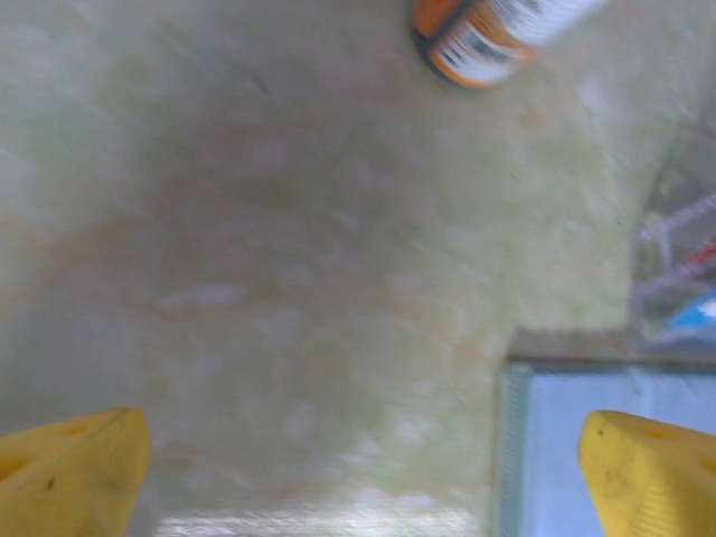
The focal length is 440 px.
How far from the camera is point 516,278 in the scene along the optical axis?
0.689 feet

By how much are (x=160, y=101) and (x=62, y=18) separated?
4.3 centimetres

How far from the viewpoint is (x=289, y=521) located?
17.2 centimetres

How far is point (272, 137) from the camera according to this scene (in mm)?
178

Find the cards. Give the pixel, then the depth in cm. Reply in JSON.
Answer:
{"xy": [700, 317], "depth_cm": 21.1}

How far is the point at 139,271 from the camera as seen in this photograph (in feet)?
0.528

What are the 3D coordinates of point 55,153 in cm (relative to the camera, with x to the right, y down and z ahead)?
(-10.8, -4.1, 15.5)

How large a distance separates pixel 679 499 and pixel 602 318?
17.5 cm

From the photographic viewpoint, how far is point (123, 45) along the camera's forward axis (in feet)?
0.536

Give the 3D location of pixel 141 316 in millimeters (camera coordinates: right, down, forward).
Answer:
(-80, 18, 161)

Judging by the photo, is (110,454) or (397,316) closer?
(110,454)

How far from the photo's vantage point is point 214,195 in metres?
0.170

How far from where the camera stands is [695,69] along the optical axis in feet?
0.834

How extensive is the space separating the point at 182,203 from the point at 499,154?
0.475ft

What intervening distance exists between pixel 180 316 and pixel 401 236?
0.096 m

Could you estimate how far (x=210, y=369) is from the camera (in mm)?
167

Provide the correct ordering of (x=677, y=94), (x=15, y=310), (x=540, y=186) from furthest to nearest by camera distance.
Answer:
(x=677, y=94) → (x=540, y=186) → (x=15, y=310)

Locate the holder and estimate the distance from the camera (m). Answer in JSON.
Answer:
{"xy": [559, 449], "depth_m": 0.200}

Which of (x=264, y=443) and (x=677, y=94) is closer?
(x=264, y=443)
